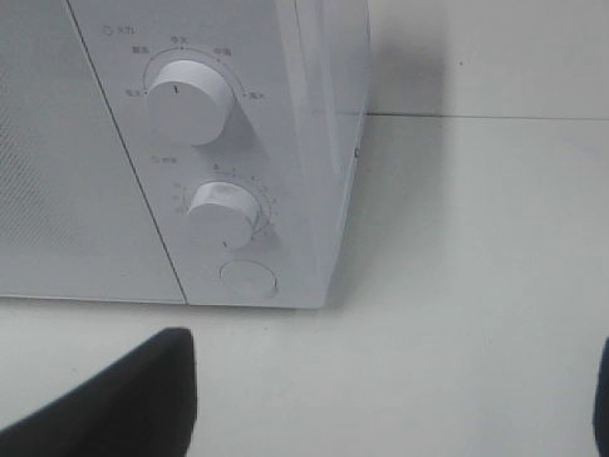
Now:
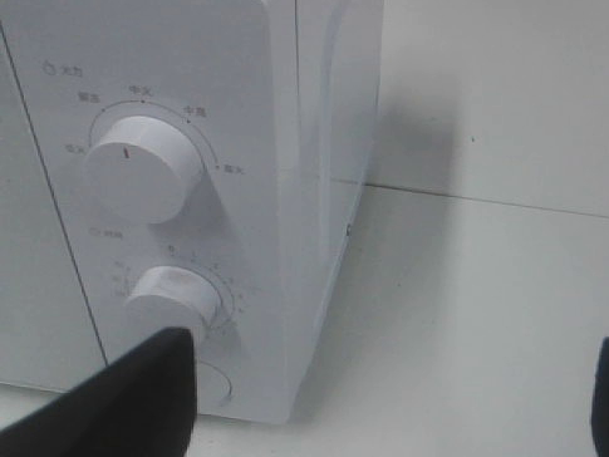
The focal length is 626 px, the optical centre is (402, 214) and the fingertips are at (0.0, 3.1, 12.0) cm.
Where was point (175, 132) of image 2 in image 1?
[209, 70]
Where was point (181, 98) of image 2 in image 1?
[210, 43]
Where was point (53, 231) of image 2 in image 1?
[122, 164]
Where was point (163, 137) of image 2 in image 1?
[202, 74]
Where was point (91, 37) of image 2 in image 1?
[136, 0]
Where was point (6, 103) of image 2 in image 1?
[77, 62]
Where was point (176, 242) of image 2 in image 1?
[219, 161]
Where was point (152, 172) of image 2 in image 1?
[197, 103]
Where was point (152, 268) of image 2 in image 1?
[203, 185]
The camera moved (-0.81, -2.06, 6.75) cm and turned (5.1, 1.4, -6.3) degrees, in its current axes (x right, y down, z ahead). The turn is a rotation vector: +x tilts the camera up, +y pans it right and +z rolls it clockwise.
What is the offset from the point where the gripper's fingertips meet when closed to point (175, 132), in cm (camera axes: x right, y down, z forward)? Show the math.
Match in image 1: (209, 70)
Lens distortion: small
Without the rotation = (209, 70) rotated by (-5.1, -1.4, 6.3) degrees = (210, 106)
Shift in x = 210 − 175 = 35 px
Pixels from centre = 210 − 402 = -192 px
Depth = (focal length × move right − pixels from centre × move ahead) / shift = (626 × (-0.81) − (-192) × 6.75) / 35 = (-507.06 − (-1296)) / 35 = 788.94 / 35 = 22.5 cm
Right of the camera = (x − centre x) × depth / focal length = (175 − 402) × 22.5 / 626 = -8.2 cm
Down from the camera = (y − centre y) × depth / focal length = (132 − 214) × 22.5 / 626 = -2.9 cm
From the fingertips = (right, down, depth) − fingertips = (-8.2, -2.9, 22.5) − (0.0, 3.1, 12.0) = (-8.2, -6.0, 10.5) cm
If I closed now, would that point be between the fingertips? no
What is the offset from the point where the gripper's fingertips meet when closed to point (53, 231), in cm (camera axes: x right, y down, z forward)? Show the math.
Match in image 1: (122, 164)
Lens distortion: small
Without the rotation = (122, 164) rotated by (-5.1, -1.4, 6.3) degrees = (109, 188)
Shift in x = 109 − 53 = 56 px
Pixels from centre = 109 − 402 = -293 px
Depth = (focal length × move right − pixels from centre × move ahead) / shift = (626 × (-0.81) − (-293) × 6.75) / 56 = (-507.06 − (-1977.75)) / 56 = 1470.69 / 56 = 26.3 cm
Right of the camera ≈ -14.5 cm
Down from the camera ≈ 0.7 cm
From the fingertips = (right, down, depth) − fingertips = (-14.5, 0.7, 26.3) − (0.0, 3.1, 12.0) = (-14.5, -2.4, 14.3) cm
If I closed now, would that point be between the fingertips? no
